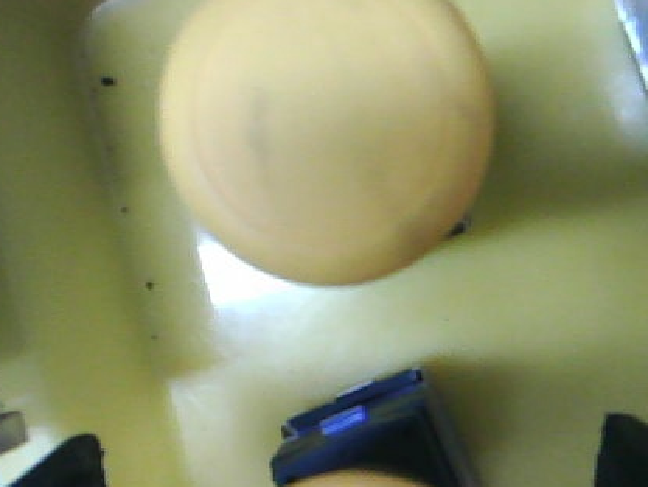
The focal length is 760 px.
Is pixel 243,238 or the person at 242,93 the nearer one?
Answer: no person in this image
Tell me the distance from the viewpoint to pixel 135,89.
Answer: roughly 16.6 cm
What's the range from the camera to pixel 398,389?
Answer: roughly 14.8 cm
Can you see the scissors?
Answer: no
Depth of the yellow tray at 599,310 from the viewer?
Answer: roughly 15.4 cm
